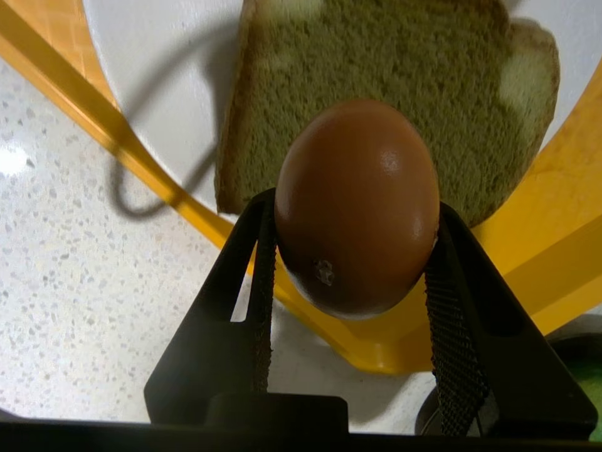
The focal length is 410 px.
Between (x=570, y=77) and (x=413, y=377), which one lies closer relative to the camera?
(x=570, y=77)

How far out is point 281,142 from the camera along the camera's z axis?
16.1 centimetres

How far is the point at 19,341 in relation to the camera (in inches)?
9.08

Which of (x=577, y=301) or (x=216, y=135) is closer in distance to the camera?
(x=216, y=135)

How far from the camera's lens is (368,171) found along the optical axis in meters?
0.096

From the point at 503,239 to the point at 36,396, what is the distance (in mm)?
305

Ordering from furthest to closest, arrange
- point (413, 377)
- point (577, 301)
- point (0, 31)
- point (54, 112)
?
1. point (413, 377)
2. point (577, 301)
3. point (54, 112)
4. point (0, 31)

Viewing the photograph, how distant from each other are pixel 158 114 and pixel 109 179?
1.92 inches

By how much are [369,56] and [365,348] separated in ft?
0.617

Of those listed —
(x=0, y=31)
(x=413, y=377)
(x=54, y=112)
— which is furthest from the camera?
(x=413, y=377)

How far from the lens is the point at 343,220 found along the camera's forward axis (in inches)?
3.85

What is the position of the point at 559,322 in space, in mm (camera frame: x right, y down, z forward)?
(163, 61, 248)

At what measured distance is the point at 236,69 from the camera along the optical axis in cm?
14.6

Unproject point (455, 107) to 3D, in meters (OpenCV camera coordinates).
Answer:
(0.063, -0.048, 0.164)

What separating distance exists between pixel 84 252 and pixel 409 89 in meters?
0.173

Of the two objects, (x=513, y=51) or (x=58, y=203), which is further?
(x=58, y=203)

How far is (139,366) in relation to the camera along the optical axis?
0.836ft

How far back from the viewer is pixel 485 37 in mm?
151

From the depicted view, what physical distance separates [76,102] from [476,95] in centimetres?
15.8

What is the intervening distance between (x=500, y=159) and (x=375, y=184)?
10.8 cm

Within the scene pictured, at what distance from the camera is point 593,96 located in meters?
0.198

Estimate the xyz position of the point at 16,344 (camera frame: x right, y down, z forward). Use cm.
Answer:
(-16.1, 6.7, 23.1)

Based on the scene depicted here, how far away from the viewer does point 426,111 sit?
16.3 cm
